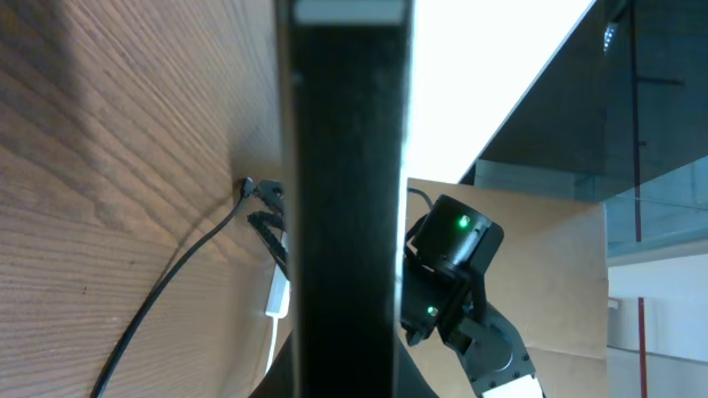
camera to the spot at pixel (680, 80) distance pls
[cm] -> Looks like 243.1 cm.
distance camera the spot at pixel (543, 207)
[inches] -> About 39.5 in from the camera.
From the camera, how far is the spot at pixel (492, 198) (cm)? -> Roughly 101.9 cm.
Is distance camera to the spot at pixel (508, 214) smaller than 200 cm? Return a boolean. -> True
